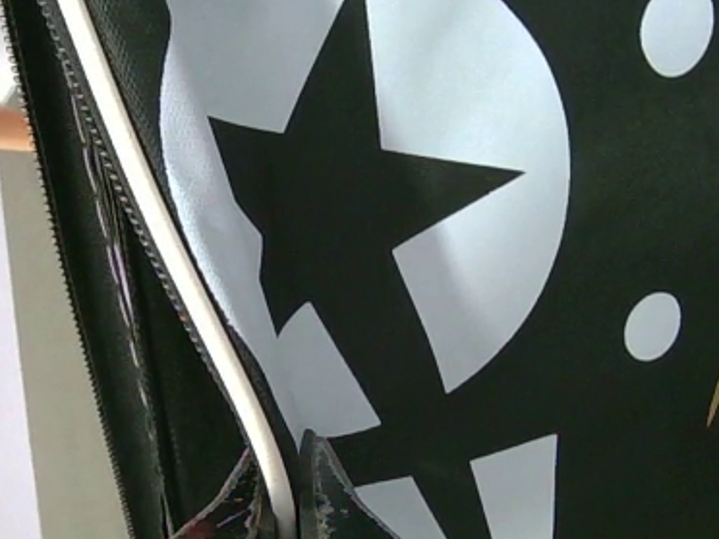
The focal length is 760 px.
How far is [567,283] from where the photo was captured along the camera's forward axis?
0.615 feet

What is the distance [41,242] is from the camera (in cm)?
75.9

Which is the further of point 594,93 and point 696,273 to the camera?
point 696,273

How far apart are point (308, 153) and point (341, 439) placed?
6.3 centimetres

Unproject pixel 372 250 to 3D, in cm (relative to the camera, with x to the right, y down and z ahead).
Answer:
(0.2, -0.4, 16.3)

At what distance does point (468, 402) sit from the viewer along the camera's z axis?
18.3cm

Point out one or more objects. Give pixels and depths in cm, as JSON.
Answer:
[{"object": "bag", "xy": [623, 111], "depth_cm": 18.3}]

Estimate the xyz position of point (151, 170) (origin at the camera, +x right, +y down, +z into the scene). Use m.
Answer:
(-0.032, -0.015, 0.118)

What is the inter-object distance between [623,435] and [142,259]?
5.59 inches

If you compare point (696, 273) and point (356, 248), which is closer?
point (356, 248)

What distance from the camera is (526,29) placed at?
0.168 m

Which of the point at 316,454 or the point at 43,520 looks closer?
the point at 316,454

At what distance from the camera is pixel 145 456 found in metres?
0.144

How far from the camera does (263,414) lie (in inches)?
4.82

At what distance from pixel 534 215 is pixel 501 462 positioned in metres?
0.063

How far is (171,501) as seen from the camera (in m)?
0.145

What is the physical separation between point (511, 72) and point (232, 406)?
9.5 centimetres

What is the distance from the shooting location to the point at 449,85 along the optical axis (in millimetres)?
163
